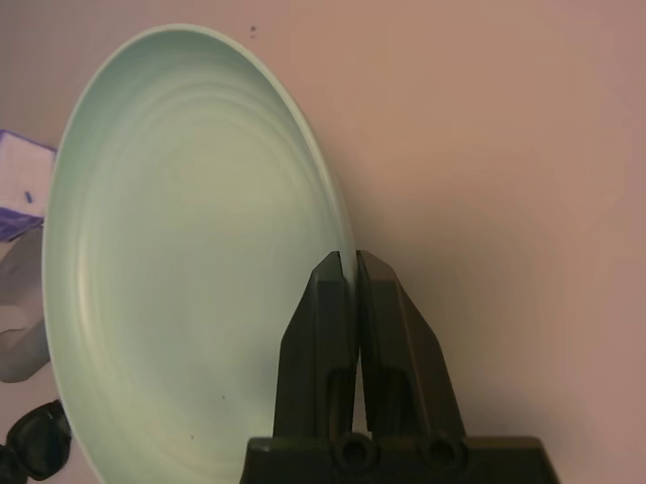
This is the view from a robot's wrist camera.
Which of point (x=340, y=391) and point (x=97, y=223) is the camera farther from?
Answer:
point (x=97, y=223)
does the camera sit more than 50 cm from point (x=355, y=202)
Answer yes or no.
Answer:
no
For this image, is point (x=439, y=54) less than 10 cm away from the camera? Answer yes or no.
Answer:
no
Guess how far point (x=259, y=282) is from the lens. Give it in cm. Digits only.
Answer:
15.8
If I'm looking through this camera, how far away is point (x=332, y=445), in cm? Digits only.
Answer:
6.1
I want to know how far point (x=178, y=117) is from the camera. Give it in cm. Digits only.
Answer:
17.2
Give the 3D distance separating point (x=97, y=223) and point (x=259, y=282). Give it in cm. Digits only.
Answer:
10.7
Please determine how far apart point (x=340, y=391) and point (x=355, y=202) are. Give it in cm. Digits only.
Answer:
15.0
